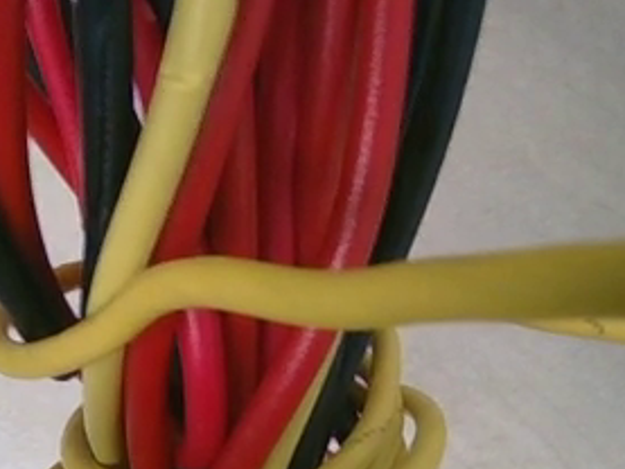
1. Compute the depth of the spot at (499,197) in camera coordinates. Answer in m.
0.248 meters
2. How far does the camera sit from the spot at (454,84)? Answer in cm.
6.8 centimeters
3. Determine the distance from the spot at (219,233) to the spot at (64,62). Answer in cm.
1.9 centimeters
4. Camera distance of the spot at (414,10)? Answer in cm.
6.7 centimeters
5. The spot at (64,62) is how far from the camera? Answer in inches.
2.8 inches
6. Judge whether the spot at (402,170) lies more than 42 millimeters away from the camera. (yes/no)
yes
